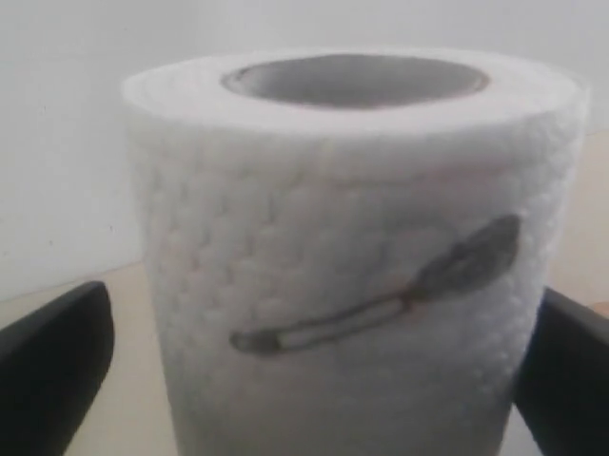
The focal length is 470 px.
From the camera's viewpoint, the farther of the point at 395,366 and the point at 142,443 is the point at 142,443.
From the lens, the point at 521,389 is about 10.2 cm away.
The depth of the point at 303,366 is 6.8 cm.
The camera is separated from the point at 116,294 by 44.0 cm.
The Euclidean distance from the point at 521,389 to the point at 395,366 measures 5.2 cm.
As the crow flies, the point at 303,366 to the point at 60,416 is 5.8 cm.
